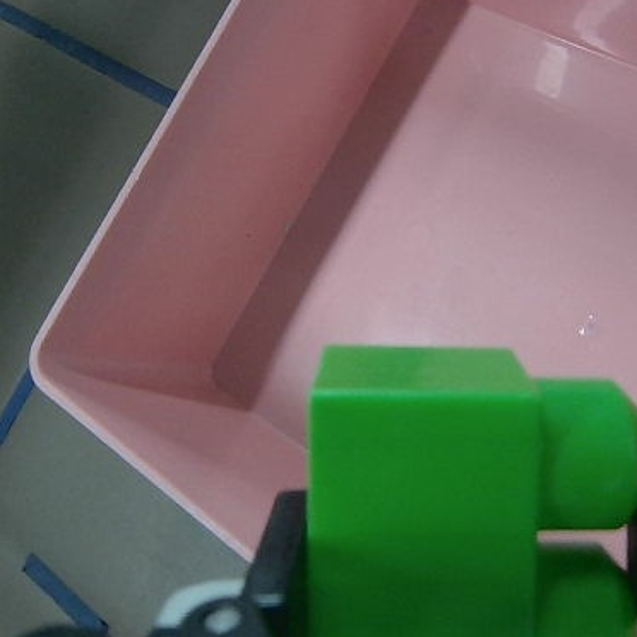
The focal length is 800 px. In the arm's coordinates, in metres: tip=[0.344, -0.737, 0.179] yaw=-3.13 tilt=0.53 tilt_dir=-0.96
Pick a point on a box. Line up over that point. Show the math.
Box: pixel (220, 172)
Spot straight below the gripper: (471, 528)
Error right in the picture ≈ -0.130 m
Error up in the picture ≈ 0.139 m
Picture right, in the arm's axes = (cos(yaw), sin(yaw)) = (cos(-3.13), sin(-3.13)) = (-1.000, -0.012)
Picture up, in the arm's axes = (-sin(yaw), cos(yaw)) = (0.012, -1.000)
Move = error right · picture right + error up · picture up = -0.130 · (-1.000, -0.012) + 0.139 · (0.012, -1.000) = (0.132, -0.137) m
Goal = tip + move = (0.344, -0.737) + (0.132, -0.137) = (0.476, -0.874) m
Distance to move = √(0.132² + (-0.137)²) = 0.190 m
Lined up to begin with (within 0.02 m)? 0.190 ≥ 0.02, so no
